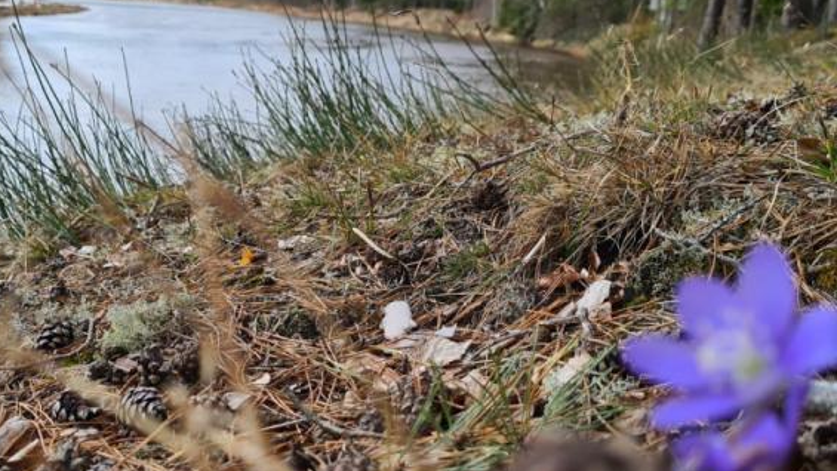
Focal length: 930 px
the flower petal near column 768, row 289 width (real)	0.7 cm
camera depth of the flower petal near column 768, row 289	11.6 cm
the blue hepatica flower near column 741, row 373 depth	11.4 cm
